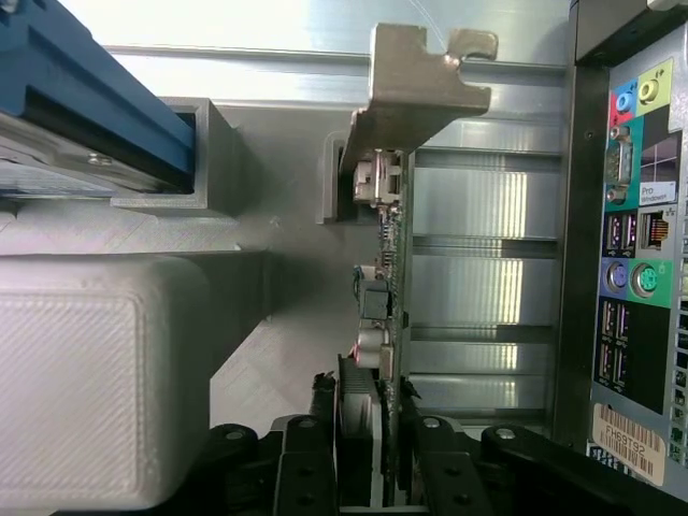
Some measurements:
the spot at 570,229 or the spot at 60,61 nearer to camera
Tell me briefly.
The spot at 60,61 is in front.
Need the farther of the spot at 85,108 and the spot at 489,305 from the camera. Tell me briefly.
The spot at 489,305 lies farther out.
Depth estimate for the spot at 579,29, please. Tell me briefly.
The depth is 174 millimetres.
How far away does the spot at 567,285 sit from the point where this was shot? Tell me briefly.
I'd say 180 millimetres.
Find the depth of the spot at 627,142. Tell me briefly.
It's 164 millimetres away.
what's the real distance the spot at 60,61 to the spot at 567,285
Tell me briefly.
Looks like 186 millimetres.
